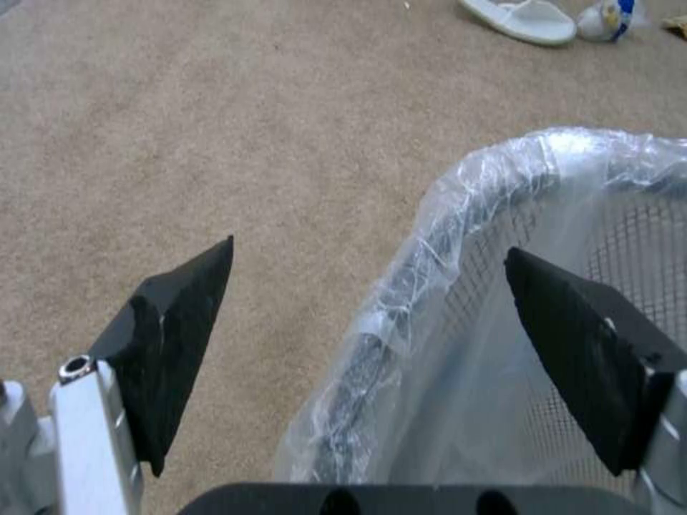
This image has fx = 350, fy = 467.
- distance from camera to the spot at (273,434)?
(A) 31.9 cm
(B) 51.3 cm
(C) 19.9 cm
- (A) 31.9 cm
- Is it the spot at (435,249) or the spot at (199,29) that's farther from the camera?
(A) the spot at (435,249)
(B) the spot at (199,29)
- (B) the spot at (199,29)
- Estimate the camera's range to the spot at (76,69).
(A) 81.2 cm
(B) 55.1 cm
- (B) 55.1 cm
- Estimate the real-world distance between the spot at (273,434) and the spot at (199,29).
(A) 82.8 cm
(B) 58.8 cm
(C) 41.7 cm
- (B) 58.8 cm
- What's the spatial distance between the spot at (61,217) and the spot at (549,158)?
(A) 50.4 cm
(B) 206.8 cm
(C) 24.9 cm
(D) 102.1 cm
- (A) 50.4 cm
- Say the depth of the spot at (61,217).
(A) 83.4 cm
(B) 170.3 cm
(C) 40.9 cm
(D) 20.0 cm
- (C) 40.9 cm
